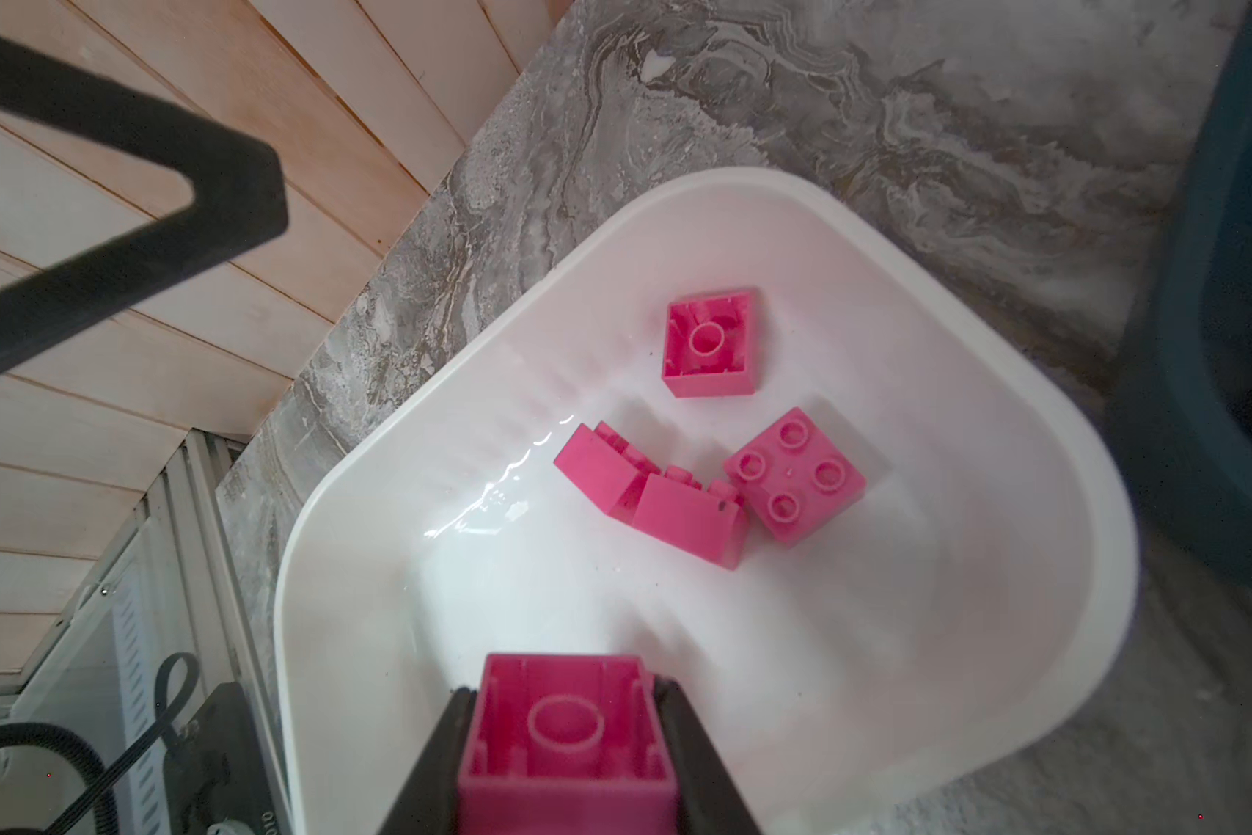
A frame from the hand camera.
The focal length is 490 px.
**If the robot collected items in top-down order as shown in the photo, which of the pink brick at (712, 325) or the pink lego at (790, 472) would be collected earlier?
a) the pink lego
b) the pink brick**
b

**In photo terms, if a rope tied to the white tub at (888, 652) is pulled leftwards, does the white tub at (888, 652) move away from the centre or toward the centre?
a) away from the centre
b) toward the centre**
b

